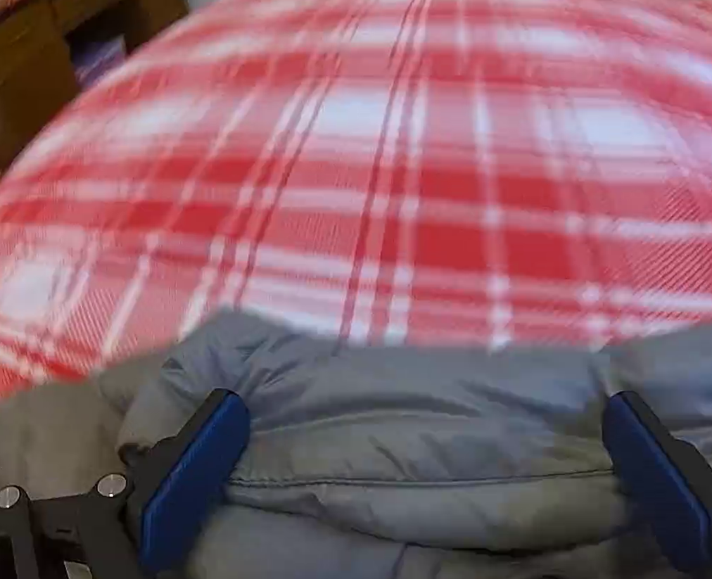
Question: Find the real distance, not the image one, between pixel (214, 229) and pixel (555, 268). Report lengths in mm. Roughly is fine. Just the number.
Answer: 154

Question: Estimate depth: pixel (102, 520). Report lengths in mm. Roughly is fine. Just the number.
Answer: 59

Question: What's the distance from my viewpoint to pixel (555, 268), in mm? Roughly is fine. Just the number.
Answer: 160

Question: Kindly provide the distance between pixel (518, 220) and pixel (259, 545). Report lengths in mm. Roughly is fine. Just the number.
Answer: 159

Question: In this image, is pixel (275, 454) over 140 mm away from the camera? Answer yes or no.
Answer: No

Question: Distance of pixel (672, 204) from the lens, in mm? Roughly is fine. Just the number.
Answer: 171

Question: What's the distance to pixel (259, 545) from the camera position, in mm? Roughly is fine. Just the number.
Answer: 90

